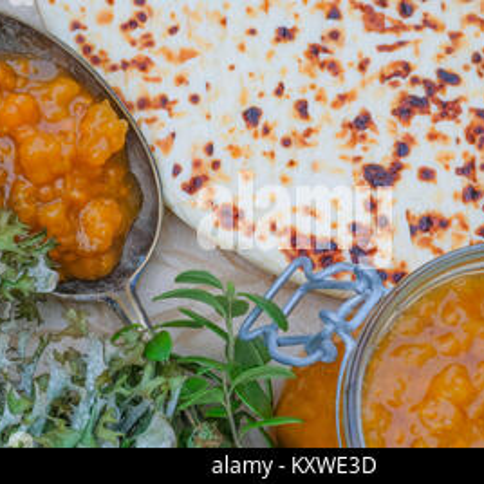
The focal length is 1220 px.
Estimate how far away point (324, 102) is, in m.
0.302
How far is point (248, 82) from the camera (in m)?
0.302
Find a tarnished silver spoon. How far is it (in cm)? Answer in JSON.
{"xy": [138, 150], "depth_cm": 29.9}
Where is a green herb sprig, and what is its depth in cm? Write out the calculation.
Position in the image: (232, 376)
Endpoints: (204, 271), (241, 445)
Size in the image = √((241 - 204)² + (445 - 271)²) = 178 px
Actual size ≈ 4.0 cm
Depth = focal length × actual size / size in the image = 1220 × 4.0 / 178 = 27.4 cm
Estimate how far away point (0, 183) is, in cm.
28.9
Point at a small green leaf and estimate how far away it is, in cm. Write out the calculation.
Position in the image: (194, 298)
Endpoints: (156, 297), (224, 307)
Size in the image = √((224 - 156)² + (307 - 297)²) = 69 px
Actual size ≈ 1.5 cm
Depth = focal length × actual size / size in the image = 1220 × 1.5 / 69 = 26.5 cm
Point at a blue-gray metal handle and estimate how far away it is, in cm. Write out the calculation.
Position in the image: (329, 318)
Endpoints: (246, 340), (380, 277)
Size in the image = √((380 - 246)² + (340 - 277)²) = 148 px
Actual size ≈ 3.1 cm
Depth = focal length × actual size / size in the image = 1220 × 3.1 / 148 = 25.6 cm
